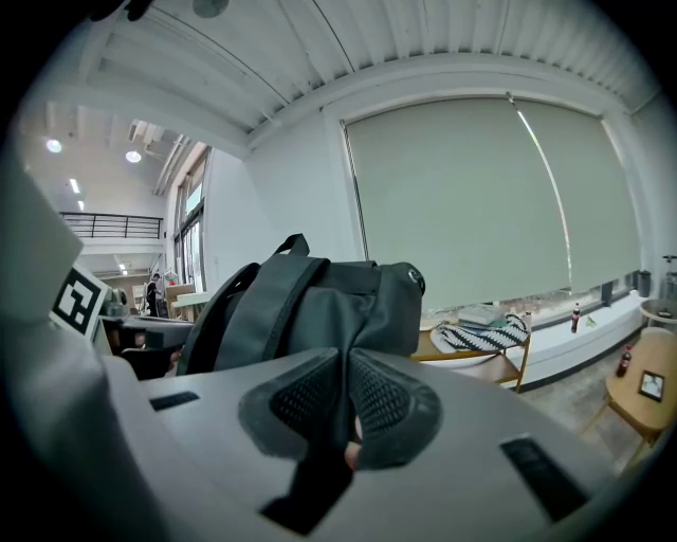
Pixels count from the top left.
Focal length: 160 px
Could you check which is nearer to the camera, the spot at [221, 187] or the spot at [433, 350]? The spot at [433, 350].
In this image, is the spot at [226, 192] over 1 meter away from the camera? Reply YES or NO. YES.
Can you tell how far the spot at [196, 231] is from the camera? Approximately 3.77 meters.
